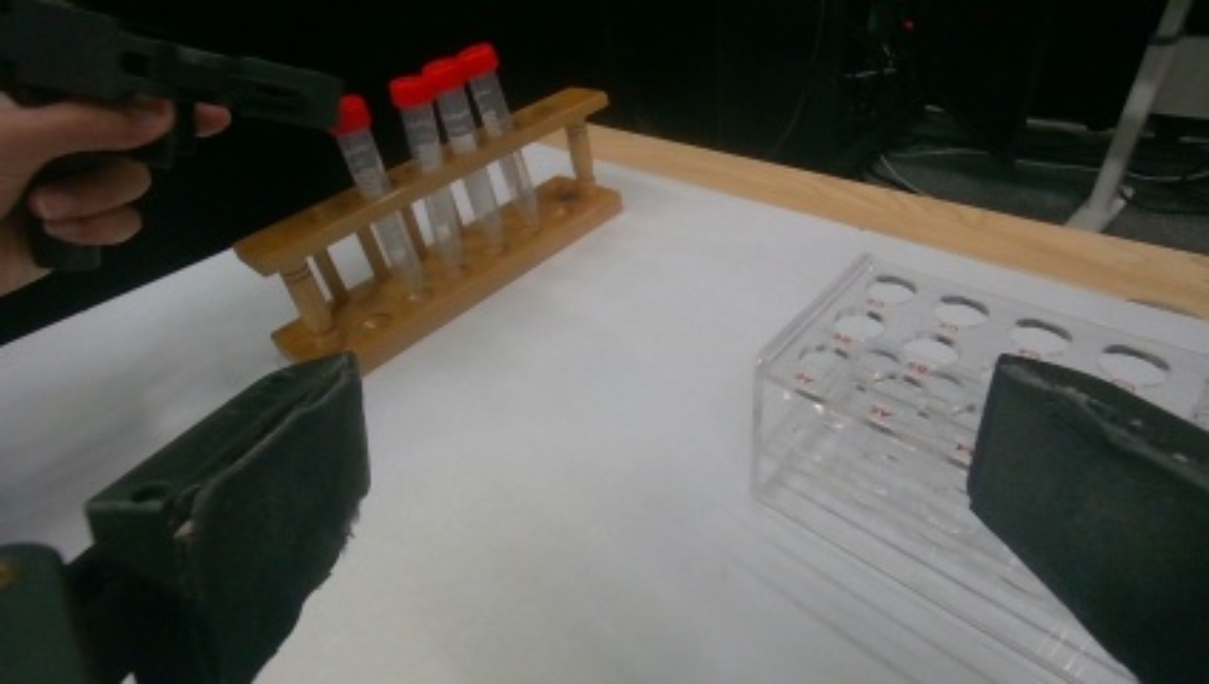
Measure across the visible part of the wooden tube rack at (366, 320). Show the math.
Real span ≈ 8.8 cm
Opposite edges: (414, 163), (479, 300)
Span in pixels = √((479 - 414)² + (300 - 163)²) = 152 px
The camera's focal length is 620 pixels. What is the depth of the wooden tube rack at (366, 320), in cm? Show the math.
Depth = focal length · real span / span in pixels = 620 · 8.8 / 152 = 35.9 cm
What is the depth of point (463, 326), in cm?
36.8
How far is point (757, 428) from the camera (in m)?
0.219
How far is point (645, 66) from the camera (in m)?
1.579
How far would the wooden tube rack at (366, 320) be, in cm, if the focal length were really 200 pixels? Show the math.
Depth = focal length · real span / span in pixels = 200 · 8.8 / 152 = 11.6 cm
